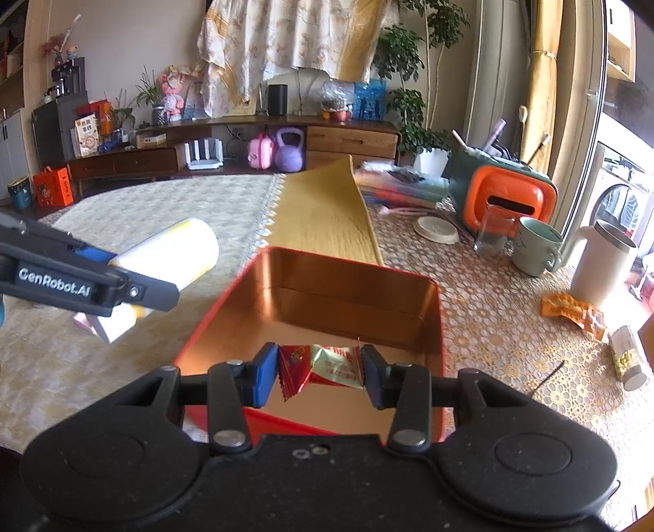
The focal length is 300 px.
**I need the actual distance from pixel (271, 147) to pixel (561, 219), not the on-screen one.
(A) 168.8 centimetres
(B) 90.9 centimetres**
A

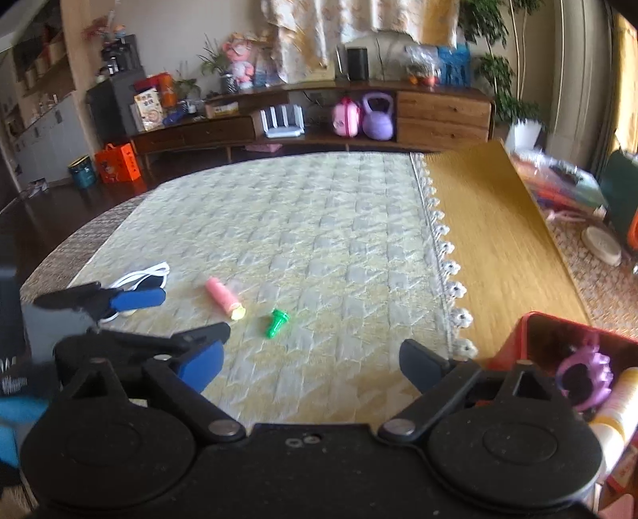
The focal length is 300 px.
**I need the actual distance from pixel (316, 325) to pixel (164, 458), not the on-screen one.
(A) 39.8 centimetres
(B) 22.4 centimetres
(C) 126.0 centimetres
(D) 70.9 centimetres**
B

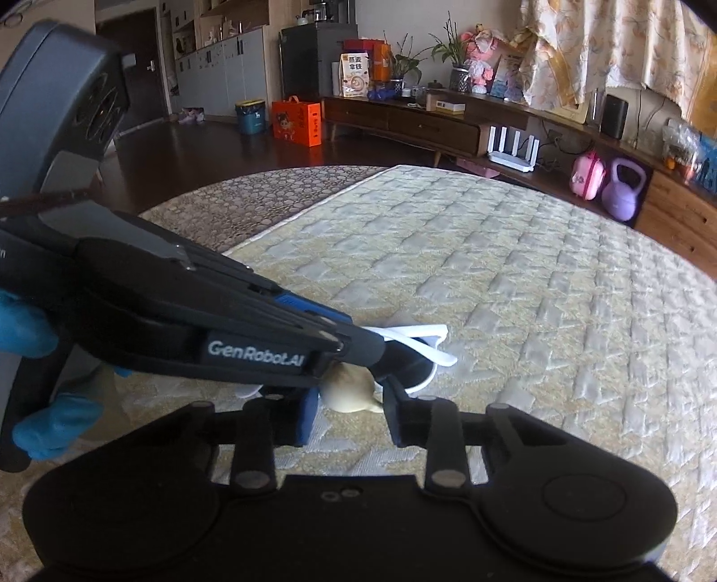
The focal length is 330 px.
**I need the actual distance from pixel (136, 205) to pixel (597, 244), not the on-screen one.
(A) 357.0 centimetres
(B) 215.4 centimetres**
B

